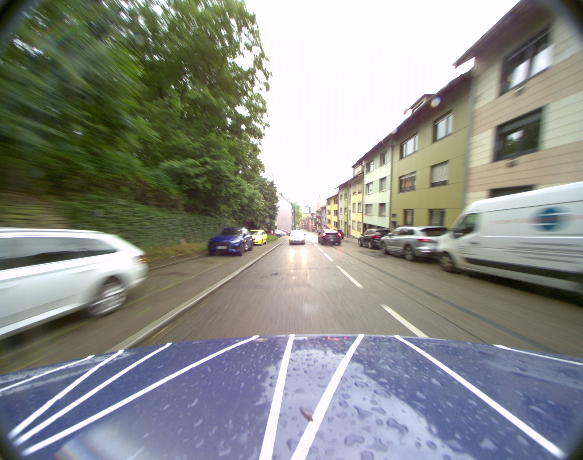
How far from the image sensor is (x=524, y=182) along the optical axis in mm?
7739

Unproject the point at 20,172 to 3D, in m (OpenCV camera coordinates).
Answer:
(-6.64, -1.46, 4.99)

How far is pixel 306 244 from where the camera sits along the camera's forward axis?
22.1 metres

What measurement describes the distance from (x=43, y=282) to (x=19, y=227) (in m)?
4.14

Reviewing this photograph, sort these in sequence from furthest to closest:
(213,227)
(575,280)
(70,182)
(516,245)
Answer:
1. (213,227)
2. (70,182)
3. (516,245)
4. (575,280)

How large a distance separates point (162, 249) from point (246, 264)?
4.24 metres

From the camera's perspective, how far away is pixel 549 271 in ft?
13.8

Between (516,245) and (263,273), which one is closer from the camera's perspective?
(516,245)

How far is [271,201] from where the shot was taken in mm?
27975

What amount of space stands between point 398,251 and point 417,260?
1.58 meters

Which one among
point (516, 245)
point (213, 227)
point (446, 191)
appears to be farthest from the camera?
point (213, 227)

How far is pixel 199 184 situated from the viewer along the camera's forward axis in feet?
36.4

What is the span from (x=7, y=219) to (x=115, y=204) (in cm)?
280

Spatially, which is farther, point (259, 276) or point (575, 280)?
point (259, 276)

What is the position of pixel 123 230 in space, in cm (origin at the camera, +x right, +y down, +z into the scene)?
(-634, -5, 767)

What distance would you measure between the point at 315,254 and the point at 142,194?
9.63 metres

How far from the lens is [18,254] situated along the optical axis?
265 cm

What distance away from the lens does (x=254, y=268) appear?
925 cm

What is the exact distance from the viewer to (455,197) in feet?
36.9

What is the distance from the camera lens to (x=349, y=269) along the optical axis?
8.37m

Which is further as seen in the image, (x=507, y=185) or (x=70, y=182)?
(x=507, y=185)

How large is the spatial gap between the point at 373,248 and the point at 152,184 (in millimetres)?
14557

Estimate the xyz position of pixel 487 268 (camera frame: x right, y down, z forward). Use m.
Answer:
(5.28, 0.97, 5.54)
